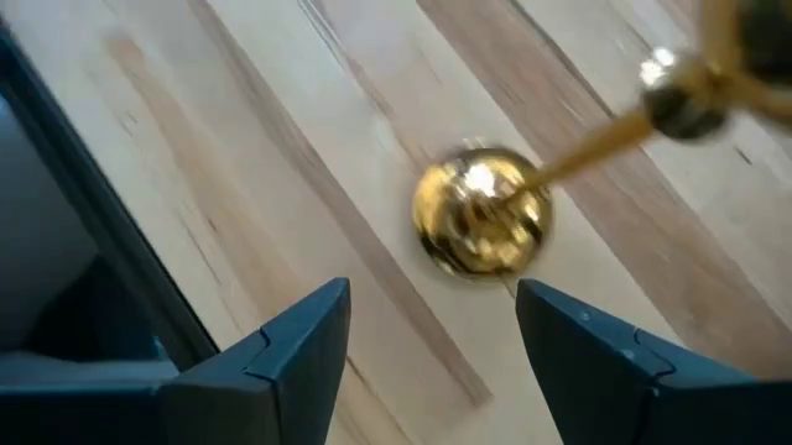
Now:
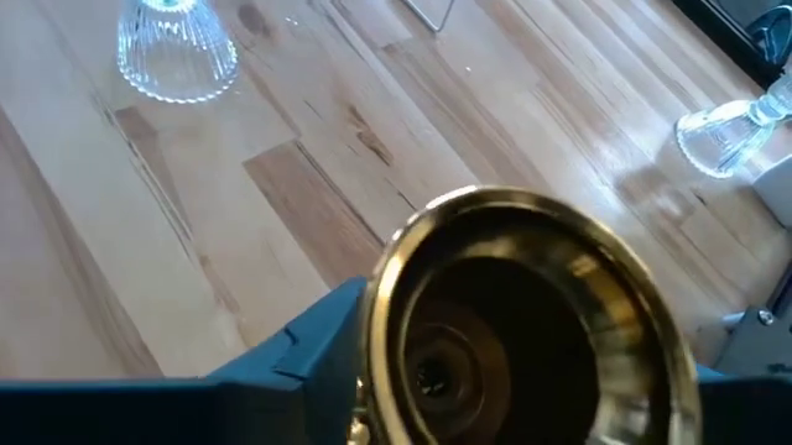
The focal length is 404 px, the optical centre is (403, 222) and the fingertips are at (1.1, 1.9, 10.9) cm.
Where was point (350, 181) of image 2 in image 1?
out of view
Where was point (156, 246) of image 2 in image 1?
[305, 45]
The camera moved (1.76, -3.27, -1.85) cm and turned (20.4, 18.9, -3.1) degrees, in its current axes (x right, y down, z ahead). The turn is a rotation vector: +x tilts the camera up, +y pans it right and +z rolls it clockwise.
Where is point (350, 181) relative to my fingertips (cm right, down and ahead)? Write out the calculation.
In image 1: out of view, so can't triangulate
Depth by eye ≈ 26.8 cm
Right of the camera = (x - centre x) * depth / focal length = (350 - 403) * 26.8 / 404 = -3.5 cm
Down from the camera = (y - centre y) * depth / focal length = (181 - 222) * 26.8 / 404 = -2.7 cm
Offset = (right, down, depth) - fingertips = (-3.5, -2.7, 26.8) - (1.1, 1.9, 10.9) = (-4.6, -4.6, 15.9) cm
Between the fingers? no
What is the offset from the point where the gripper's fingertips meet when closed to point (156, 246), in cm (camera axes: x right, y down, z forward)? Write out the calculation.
In image 1: (305, 45)
Lens distortion: small
Without the rotation = (305, 45) rotated by (-20.4, -18.9, 3.1) degrees = (169, 179)
Shift in y = 179 - 246 = -67 px
Pixels from centre = 179 - 222 = -43 px
Depth = (focal length * move down - pixels from centre * move ahead) / shift = (404 * (-3.27) - (-43) * (-1.85)) / (-67) = (-1321.08 - 79.55) / (-67) = -1400.63 / (-67) = 20.9 cm
Right of the camera = (x - centre x) * depth / focal length = (156 - 403) * 20.9 / 404 = -12.8 cm
Down from the camera = (y - centre y) * depth / focal length = (246 - 222) * 20.9 / 404 = 1.2 cm
Offset = (right, down, depth) - fingertips = (-12.8, 1.2, 20.9) - (1.1, 1.9, 10.9) = (-13.9, -0.7, 10.0) cm
Between the fingers? no
